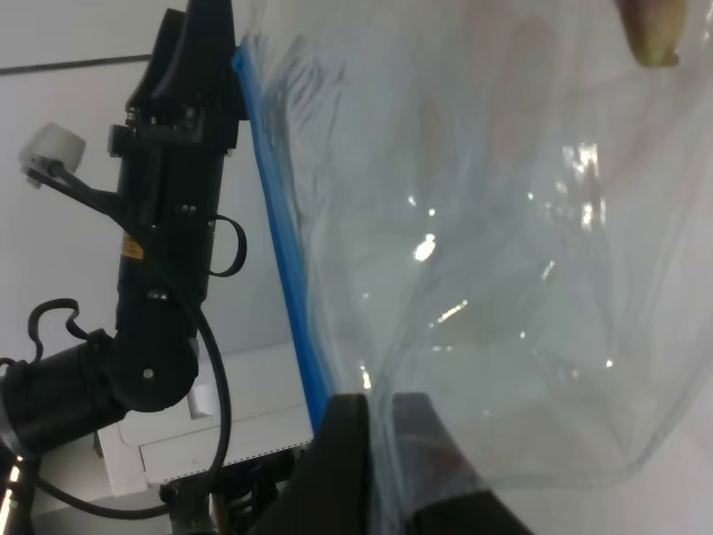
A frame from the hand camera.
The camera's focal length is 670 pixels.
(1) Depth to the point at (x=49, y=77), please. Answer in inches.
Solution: about 26.8in
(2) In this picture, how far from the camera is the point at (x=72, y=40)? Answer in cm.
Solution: about 66.9cm
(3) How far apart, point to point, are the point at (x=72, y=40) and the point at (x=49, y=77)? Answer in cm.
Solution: about 4.5cm
